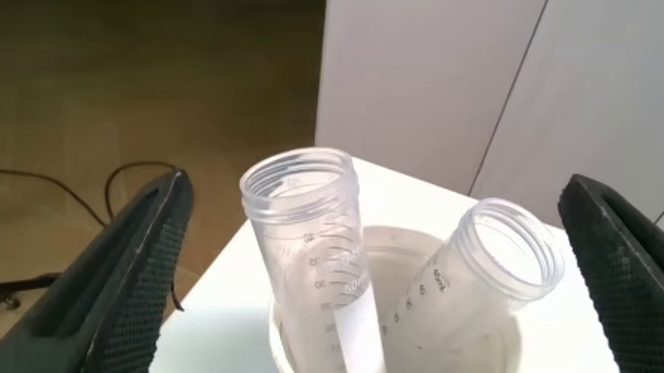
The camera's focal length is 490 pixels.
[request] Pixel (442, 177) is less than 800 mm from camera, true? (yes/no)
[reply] no
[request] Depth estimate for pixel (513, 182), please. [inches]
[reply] 44.8 in
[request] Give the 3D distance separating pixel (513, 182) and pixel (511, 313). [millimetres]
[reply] 1068 mm
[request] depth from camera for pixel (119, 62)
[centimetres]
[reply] 184.0 cm
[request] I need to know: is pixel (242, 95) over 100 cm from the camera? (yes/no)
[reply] yes
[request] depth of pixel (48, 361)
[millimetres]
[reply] 69 mm
